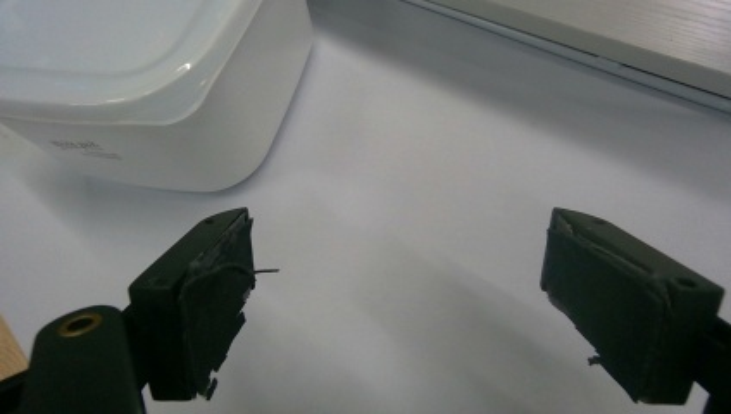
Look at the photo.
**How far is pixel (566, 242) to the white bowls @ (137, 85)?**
12.7 centimeters

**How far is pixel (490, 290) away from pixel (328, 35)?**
16.1 centimeters

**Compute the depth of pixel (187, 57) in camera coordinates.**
11.7 centimeters

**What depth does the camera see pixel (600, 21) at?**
16.4 centimeters

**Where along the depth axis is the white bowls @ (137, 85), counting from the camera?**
11.5 centimeters

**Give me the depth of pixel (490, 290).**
13.5 centimeters

